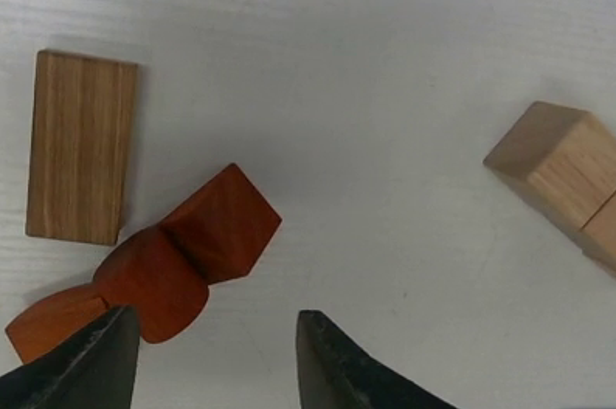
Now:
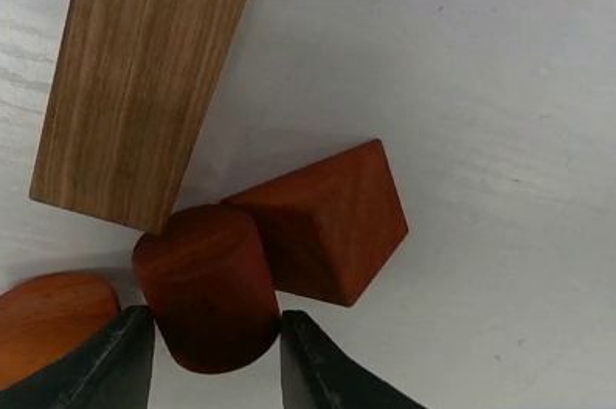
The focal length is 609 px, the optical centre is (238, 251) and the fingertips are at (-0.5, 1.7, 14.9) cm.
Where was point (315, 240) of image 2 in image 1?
[207, 233]
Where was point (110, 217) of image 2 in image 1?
[80, 239]
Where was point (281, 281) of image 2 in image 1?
[199, 268]
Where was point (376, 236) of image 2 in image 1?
[250, 226]
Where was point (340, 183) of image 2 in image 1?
[211, 195]
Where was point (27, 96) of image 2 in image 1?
[16, 174]
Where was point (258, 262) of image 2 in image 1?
[173, 256]
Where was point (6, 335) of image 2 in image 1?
[31, 329]
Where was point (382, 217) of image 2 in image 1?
[252, 213]
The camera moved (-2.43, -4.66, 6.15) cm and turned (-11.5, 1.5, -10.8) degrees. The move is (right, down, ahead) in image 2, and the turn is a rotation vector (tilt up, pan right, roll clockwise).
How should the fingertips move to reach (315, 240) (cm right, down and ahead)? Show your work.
In image 1: (207, 233)
Lens distortion: small
Corrected for the turn = (207, 233) rotated by (11.5, -1.5, 10.8) degrees = (206, 102)
Parallax in y = 102 - 240 = -138 px
Pixels from centre = 102 - 251 = -149 px
Depth = (focal length * move down - pixels from centre * move ahead) / parallax = (609 * (-4.66) - (-149) * 6.15) / (-138) = (-2837.94 - (-916.35)) / (-138) = -1921.59 / (-138) = 13.9 cm
Right of the camera = (x - centre x) * depth / focal length = (315 - 238) * 13.9 / 609 = 1.8 cm
Down from the camera = (y - centre y) * depth / focal length = (240 - 251) * 13.9 / 609 = -0.3 cm
From the fingertips = (right, down, depth) - fingertips = (1.8, -0.3, 13.9) - (-0.5, 1.7, 14.9) = (2.3, -2.0, -1.0) cm
Between the fingers? no
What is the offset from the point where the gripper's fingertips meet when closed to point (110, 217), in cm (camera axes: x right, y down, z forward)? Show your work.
In image 1: (80, 239)
Lens distortion: small
Corrected for the turn = (80, 239) rotated by (11.5, -1.5, 10.8) degrees = (75, 82)
Parallax in y = 82 - 217 = -135 px
Pixels from centre = 82 - 251 = -169 px
Depth = (focal length * move down - pixels from centre * move ahead) / parallax = (609 * (-4.66) - (-169) * 6.15) / (-135) = (-2837.94 - (-1039.35)) / (-135) = -1798.59 / (-135) = 13.3 cm
Right of the camera = (x - centre x) * depth / focal length = (110 - 238) * 13.3 / 609 = -2.8 cm
Down from the camera = (y - centre y) * depth / focal length = (217 - 251) * 13.3 / 609 = -0.7 cm
From the fingertips = (right, down, depth) - fingertips = (-2.8, -0.7, 13.3) - (-0.5, 1.7, 14.9) = (-2.3, -2.4, -1.6) cm
Between the fingers? no
